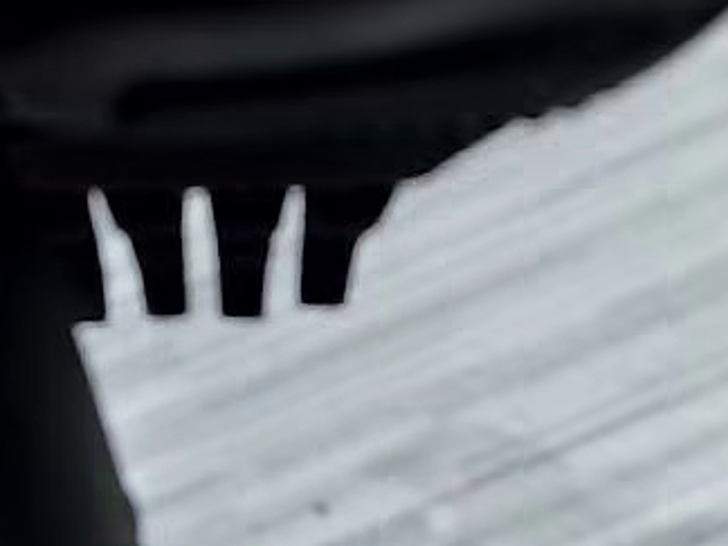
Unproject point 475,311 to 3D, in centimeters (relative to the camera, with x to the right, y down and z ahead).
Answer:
(10.0, 3.7, 65.9)

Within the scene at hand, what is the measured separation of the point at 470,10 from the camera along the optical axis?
0.181 ft

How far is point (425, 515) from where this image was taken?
1.910ft

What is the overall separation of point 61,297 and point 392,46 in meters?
0.04

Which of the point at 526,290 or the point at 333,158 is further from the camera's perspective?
the point at 526,290

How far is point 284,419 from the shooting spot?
24.59 inches

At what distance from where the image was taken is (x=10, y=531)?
66 mm

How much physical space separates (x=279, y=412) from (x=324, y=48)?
0.60m

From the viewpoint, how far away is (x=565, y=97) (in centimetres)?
6.8

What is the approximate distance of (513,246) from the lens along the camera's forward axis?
0.68 m

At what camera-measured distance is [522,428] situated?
24.03 inches

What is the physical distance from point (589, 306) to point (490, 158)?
0.586 ft

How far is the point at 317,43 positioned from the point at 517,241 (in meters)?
0.65

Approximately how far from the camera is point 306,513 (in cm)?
58.6

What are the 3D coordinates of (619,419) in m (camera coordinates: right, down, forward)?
(0.208, 0.124, 0.610)

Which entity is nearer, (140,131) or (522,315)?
(140,131)

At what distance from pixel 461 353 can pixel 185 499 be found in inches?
11.33

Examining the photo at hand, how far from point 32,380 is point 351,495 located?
1.825ft

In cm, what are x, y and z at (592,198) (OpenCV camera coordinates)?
(20.9, -6.8, 69.9)

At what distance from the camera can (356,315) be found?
0.67 m

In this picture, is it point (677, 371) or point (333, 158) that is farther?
point (677, 371)
